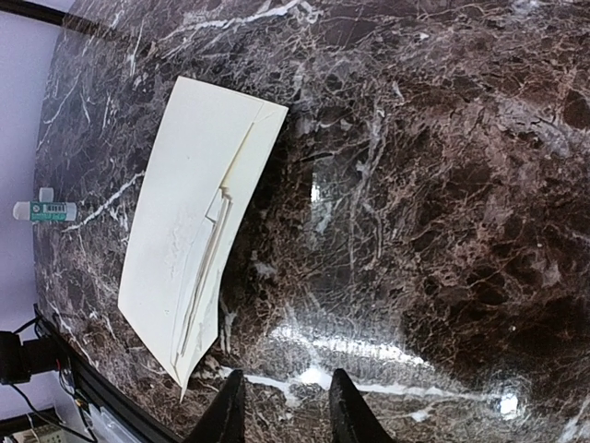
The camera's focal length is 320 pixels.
What distance separates the spot at (x=449, y=262) from the camera in millimeters? Return JSON.
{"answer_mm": 120}

From this vantage point, how far off is the spot at (x=67, y=75) in millimeters? Return JSON.
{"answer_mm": 420}

How far away from the viewer does the spot at (x=239, y=291) sit in millimeters? Return JSON.
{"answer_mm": 185}

Estimate the camera's range to the spot at (x=213, y=70). (Unit: millimeters) Return JSON.
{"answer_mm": 200}

